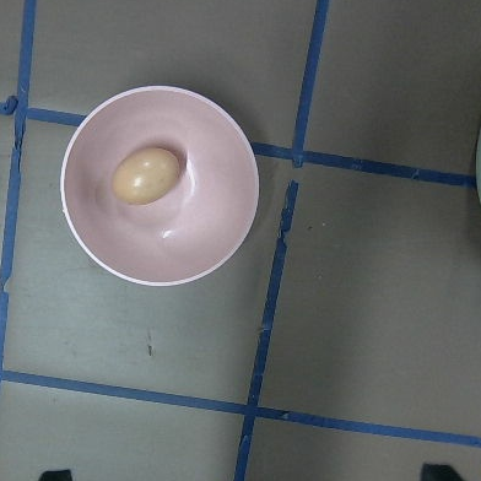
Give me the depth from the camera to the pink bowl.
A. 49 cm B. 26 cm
A. 49 cm
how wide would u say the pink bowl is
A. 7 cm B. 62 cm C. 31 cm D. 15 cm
D. 15 cm
